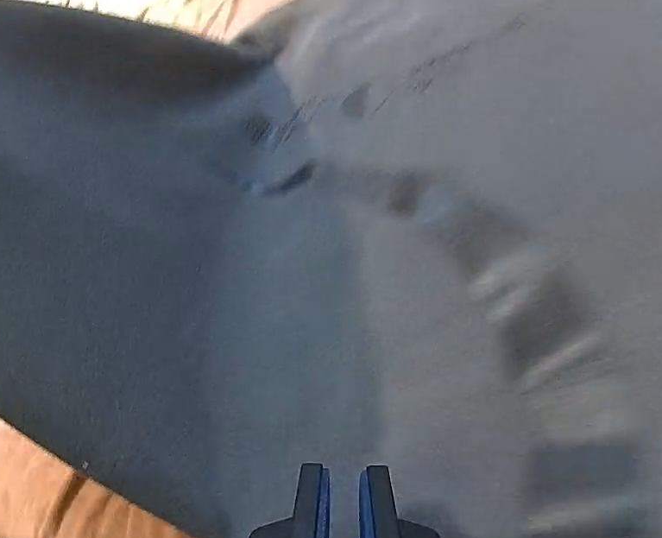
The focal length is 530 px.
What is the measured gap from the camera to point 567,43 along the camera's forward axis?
0.639 feet

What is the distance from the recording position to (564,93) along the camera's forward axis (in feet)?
0.613

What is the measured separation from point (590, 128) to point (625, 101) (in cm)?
1.8

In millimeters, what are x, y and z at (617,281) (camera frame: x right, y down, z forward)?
(85, 1, 150)

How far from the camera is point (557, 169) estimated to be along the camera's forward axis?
0.579 ft

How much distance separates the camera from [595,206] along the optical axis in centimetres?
16.4

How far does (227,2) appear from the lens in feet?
1.808

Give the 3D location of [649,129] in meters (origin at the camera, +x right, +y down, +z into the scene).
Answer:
(0.105, -0.051, 0.162)

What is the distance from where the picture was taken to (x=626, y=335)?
0.143 metres

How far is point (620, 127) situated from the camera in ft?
0.552

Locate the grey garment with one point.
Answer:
[648,213]

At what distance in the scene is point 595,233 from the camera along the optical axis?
160mm
